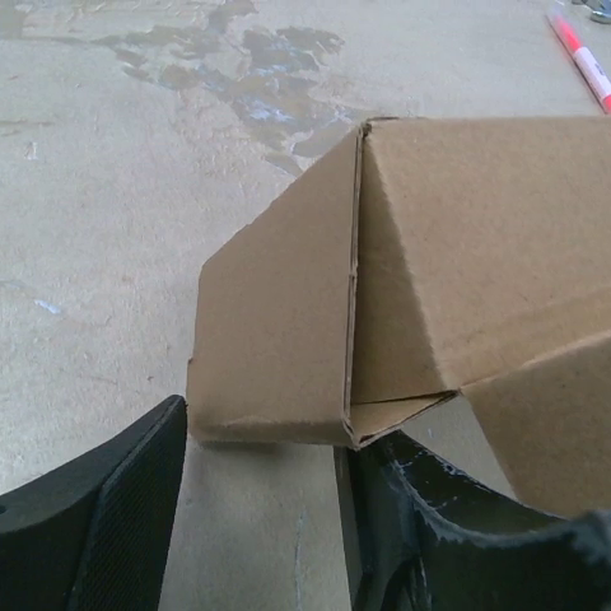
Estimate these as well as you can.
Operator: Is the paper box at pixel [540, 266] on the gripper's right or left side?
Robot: Right.
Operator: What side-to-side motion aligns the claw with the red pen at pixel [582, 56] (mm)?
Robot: 196 millimetres right.
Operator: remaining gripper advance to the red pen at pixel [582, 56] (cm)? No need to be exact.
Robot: ~28 centimetres.
